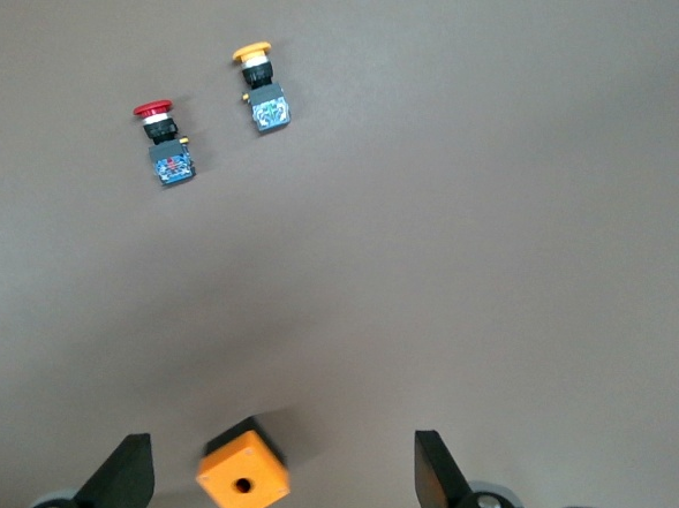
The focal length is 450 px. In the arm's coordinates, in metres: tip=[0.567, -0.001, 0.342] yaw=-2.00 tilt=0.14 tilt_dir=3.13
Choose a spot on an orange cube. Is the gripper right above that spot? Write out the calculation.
Orange cube: pixel (243, 484)
Spot straight below the gripper: (281, 256)
Gap right in the image ≈ -0.051 m
Gap up in the image ≈ -0.252 m
Image right, in the arm's axes = (cos(yaw), sin(yaw)) = (cos(-2.00), sin(-2.00)) = (-0.416, -0.909)
Image up, in the arm's axes = (-sin(yaw), cos(yaw)) = (0.909, -0.416)
Move = gap right × image right + gap up × image up = -0.051 × (-0.416, -0.909) + (-0.252) × (0.909, -0.416) = (-0.208, 0.151) m
Goal = tip + move = (0.567, -0.001) + (-0.208, 0.151) = (0.359, 0.150) m
Length of the move = √((-0.208)² + 0.151²) = 0.257 m
Lined up (within 0.02 m)? 0.257 ≥ 0.02, so no
